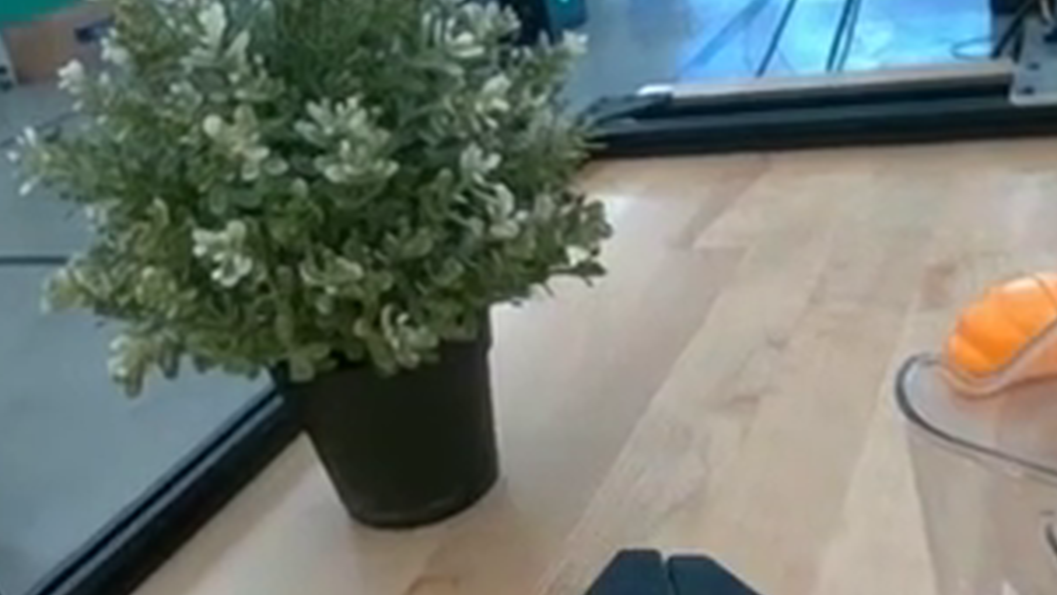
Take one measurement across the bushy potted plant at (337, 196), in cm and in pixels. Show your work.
True span ≈ 15.3 cm
Endpoints: (101, 63), (519, 298)
Span in pixels = √((519 − 101)² + (298 − 63)²) = 480 px
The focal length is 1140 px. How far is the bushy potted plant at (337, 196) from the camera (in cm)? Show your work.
Distance = focal length × true span ÷ span in pixels = 1140 × 15.3 ÷ 480 = 36.3 cm
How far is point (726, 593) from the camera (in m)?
0.097
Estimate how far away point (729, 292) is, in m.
0.580
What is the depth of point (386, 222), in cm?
34.4
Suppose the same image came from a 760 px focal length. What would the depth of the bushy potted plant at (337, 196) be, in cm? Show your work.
Distance = focal length × true span ÷ span in pixels = 760 × 15.3 ÷ 480 = 24.2 cm
